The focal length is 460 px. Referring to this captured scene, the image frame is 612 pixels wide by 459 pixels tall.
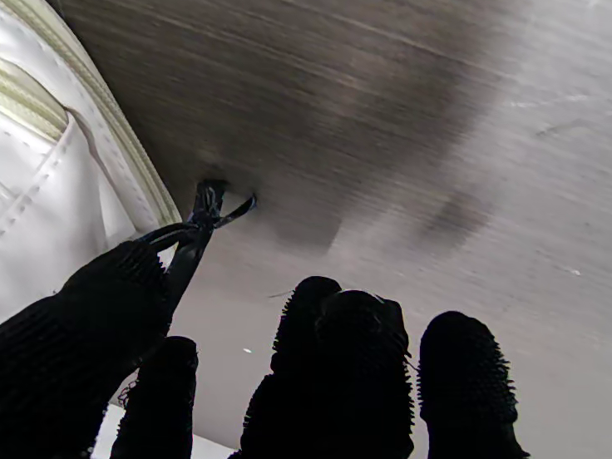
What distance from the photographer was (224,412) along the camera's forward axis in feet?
1.243

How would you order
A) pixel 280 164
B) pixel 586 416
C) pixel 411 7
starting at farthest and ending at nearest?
pixel 586 416 > pixel 280 164 > pixel 411 7

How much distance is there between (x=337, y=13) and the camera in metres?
0.098

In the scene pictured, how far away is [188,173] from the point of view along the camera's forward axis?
0.146m

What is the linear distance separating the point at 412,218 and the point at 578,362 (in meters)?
0.100

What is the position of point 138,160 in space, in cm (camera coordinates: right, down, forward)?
(-4.8, -1.9, 12.4)

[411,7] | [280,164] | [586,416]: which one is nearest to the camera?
[411,7]

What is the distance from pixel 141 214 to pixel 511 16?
10.0cm

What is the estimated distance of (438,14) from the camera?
0.095m

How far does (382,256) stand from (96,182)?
0.095 metres

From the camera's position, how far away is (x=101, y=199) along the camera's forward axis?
0.118 m

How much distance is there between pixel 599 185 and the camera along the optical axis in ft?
0.396

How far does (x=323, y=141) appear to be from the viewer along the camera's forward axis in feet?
0.412

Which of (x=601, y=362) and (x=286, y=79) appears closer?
(x=286, y=79)

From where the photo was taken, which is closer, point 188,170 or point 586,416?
point 188,170

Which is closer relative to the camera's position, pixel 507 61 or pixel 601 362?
pixel 507 61

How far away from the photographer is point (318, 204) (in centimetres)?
14.6

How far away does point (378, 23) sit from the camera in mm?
99

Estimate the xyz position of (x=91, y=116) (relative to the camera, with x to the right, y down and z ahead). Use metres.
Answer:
(-0.055, -0.029, 0.111)

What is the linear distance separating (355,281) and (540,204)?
6.9 centimetres

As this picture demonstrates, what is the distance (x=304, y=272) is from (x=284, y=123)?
71 mm

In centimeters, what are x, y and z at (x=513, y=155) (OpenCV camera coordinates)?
(4.9, -1.8, 11.8)

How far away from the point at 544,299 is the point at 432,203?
57mm
